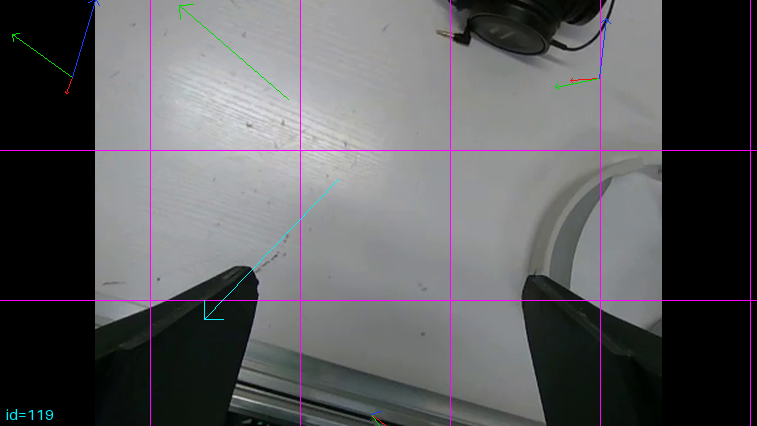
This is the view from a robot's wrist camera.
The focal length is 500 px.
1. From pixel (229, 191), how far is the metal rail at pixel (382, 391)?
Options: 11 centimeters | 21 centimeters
21 centimeters
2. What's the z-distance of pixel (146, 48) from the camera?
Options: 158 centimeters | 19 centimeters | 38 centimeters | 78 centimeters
38 centimeters
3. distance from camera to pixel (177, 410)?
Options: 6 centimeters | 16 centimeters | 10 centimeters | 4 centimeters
10 centimeters
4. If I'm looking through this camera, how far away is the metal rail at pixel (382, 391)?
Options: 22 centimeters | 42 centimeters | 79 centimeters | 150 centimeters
42 centimeters
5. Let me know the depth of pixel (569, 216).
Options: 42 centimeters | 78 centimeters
42 centimeters
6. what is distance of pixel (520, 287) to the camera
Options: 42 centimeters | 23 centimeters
42 centimeters
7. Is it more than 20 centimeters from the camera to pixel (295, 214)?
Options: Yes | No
Yes
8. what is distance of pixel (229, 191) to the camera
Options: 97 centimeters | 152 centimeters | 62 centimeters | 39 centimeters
39 centimeters
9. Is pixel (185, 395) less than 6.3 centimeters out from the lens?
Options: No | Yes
No
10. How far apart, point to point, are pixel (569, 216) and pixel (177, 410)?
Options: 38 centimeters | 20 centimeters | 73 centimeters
38 centimeters
